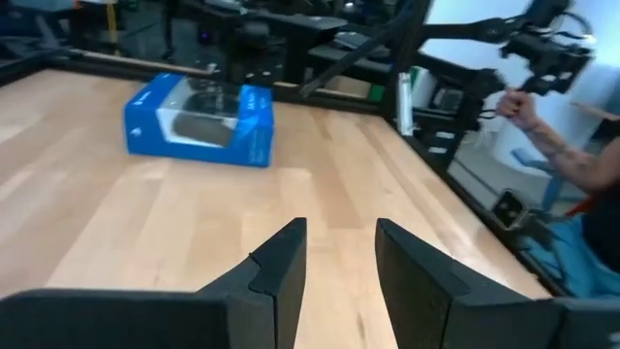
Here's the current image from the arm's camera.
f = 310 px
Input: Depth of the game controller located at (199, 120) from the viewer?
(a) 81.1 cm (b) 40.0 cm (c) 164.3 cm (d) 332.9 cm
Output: (b) 40.0 cm
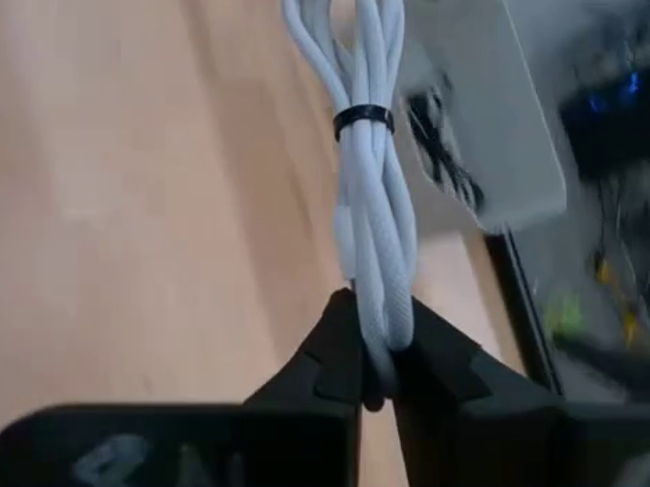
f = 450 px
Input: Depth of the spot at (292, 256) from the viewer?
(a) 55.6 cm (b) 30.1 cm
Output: (b) 30.1 cm
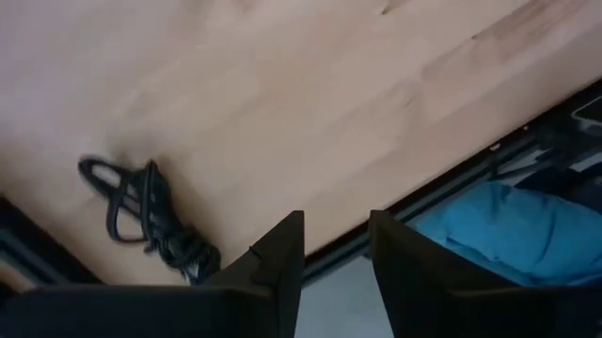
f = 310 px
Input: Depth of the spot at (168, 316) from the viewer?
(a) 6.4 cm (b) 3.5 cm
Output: (b) 3.5 cm
